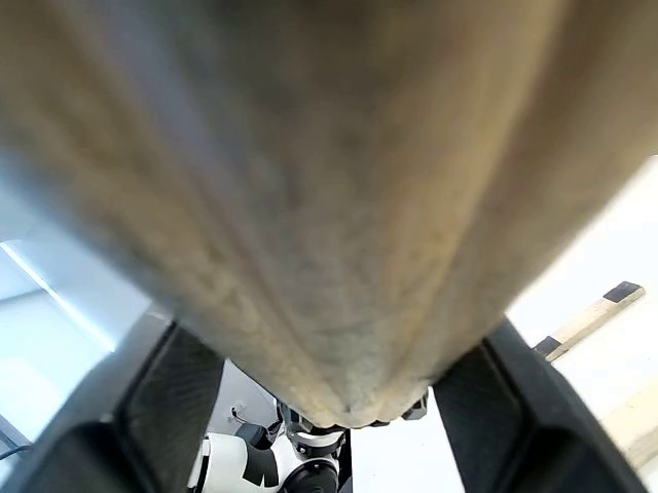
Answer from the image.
[INFO] camera depth of pixel (264, 465): 32 centimetres
[INFO] pixel (574, 272) depth beyond pixel (548, 472): 39 centimetres
[INFO] far object pixel (616, 371) vs pixel (156, 217): pixel (616, 371)
